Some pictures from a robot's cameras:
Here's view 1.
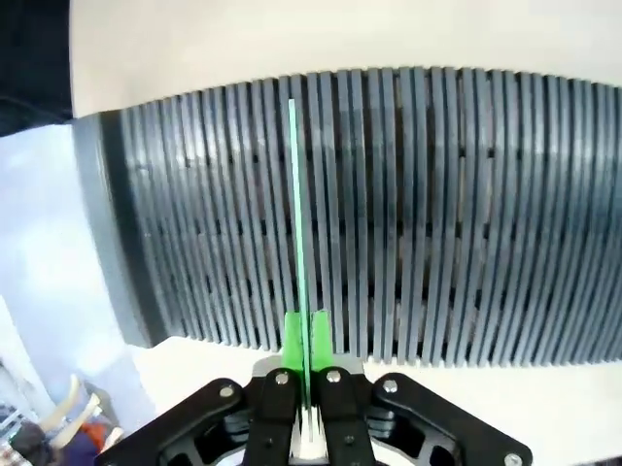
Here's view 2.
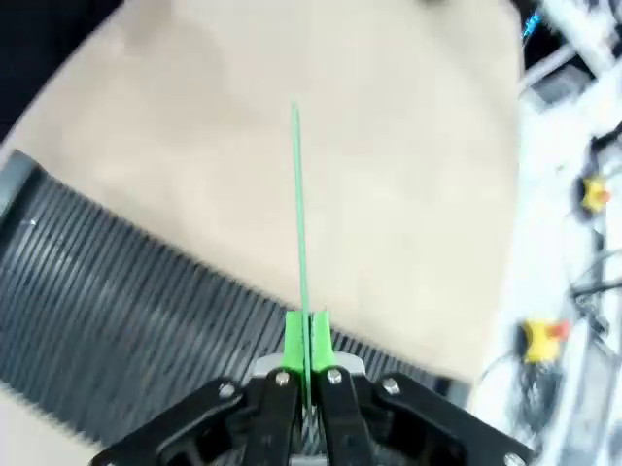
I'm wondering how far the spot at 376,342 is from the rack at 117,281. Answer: approx. 24.4 centimeters
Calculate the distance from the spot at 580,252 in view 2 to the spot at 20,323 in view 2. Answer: approx. 113.9 centimeters
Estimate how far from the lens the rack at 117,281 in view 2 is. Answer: approx. 24.7 centimeters
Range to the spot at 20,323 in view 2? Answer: approx. 20.7 centimeters
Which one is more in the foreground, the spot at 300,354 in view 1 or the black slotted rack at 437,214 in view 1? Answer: the spot at 300,354 in view 1
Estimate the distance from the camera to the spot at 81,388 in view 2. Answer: approx. 21.5 centimeters
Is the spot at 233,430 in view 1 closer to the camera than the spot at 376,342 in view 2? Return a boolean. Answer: true
